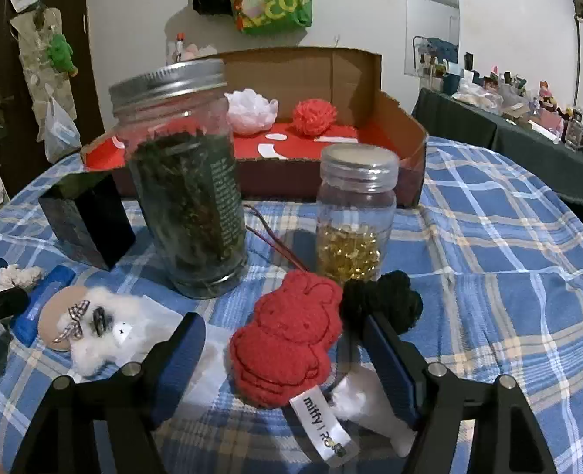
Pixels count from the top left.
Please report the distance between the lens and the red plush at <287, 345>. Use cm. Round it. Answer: roughly 10 centimeters
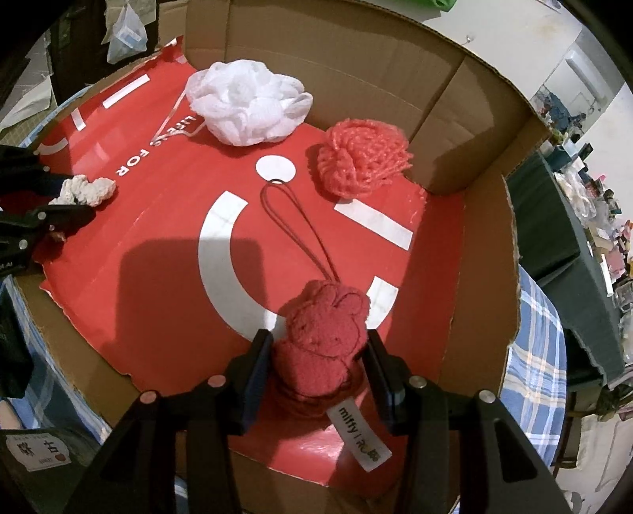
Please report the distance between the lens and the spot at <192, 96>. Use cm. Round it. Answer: roughly 12 centimeters
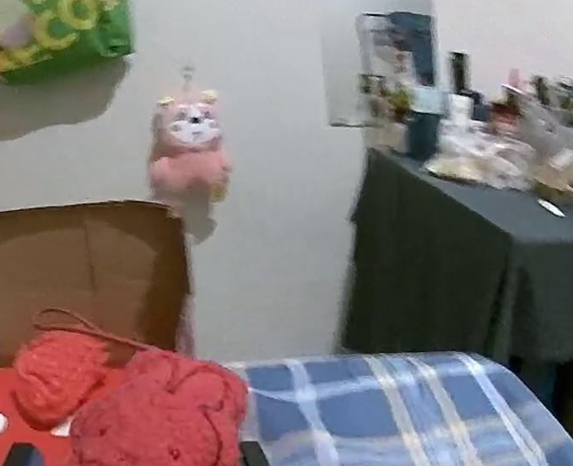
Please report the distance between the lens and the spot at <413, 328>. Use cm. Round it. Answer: roughly 100 centimeters
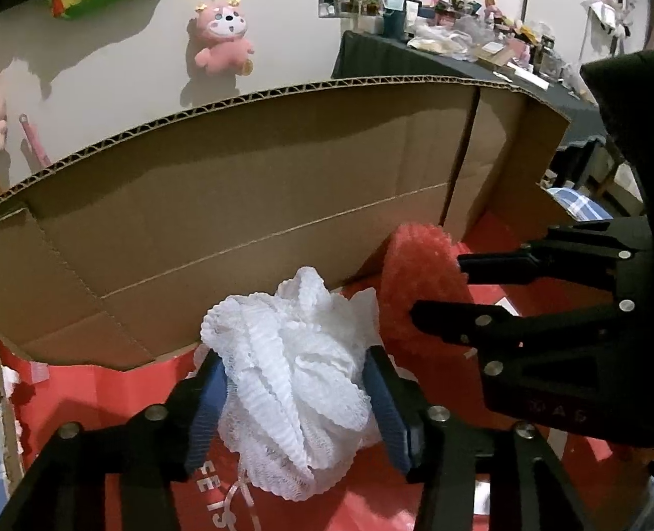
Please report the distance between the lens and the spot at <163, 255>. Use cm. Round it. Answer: roughly 12 centimeters
